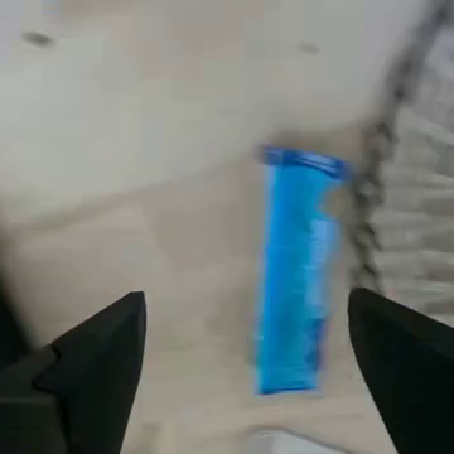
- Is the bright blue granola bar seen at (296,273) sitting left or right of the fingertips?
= right
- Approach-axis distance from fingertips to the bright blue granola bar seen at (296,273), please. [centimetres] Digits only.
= 9.7
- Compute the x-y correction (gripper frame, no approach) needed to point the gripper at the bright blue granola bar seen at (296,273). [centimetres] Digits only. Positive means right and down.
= [3.7, 3.8]
